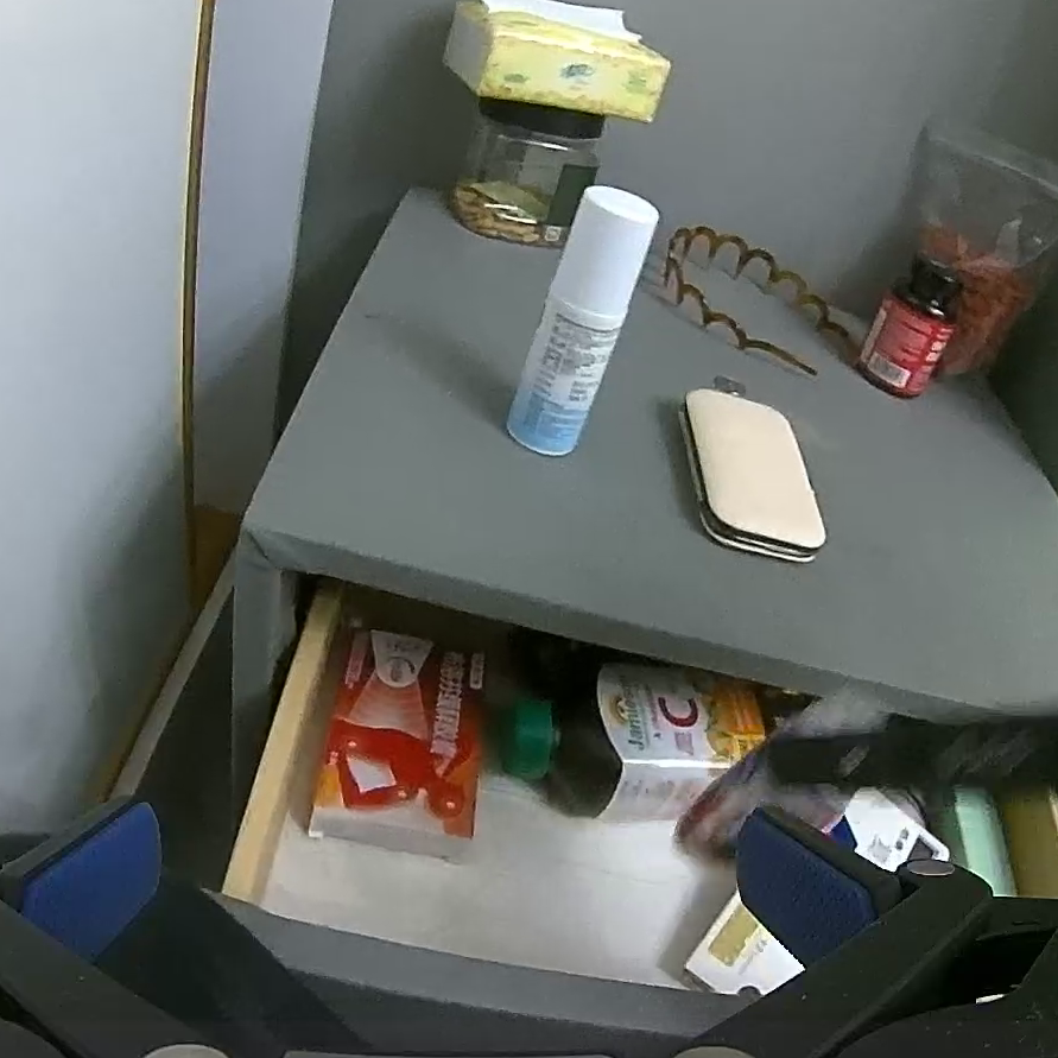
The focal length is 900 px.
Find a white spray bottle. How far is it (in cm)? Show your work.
Location: (581, 323)
Edges: (544, 309), (618, 335)
Apparent size = √((618 − 544)² + (335 − 309)²) = 78 px
Physical size ≈ 3.4 cm
Distance = focal length × physical size ÷ apparent size = 900 × 3.4 ÷ 78 = 39.2 cm
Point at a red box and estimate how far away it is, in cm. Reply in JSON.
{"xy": [403, 751], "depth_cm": 42.3}
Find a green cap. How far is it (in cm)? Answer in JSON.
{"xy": [527, 737], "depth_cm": 43.3}
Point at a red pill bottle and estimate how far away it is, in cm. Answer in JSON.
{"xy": [913, 327], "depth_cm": 51.0}
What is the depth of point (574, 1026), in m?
0.293
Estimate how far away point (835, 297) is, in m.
0.630
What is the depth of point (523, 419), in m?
0.422
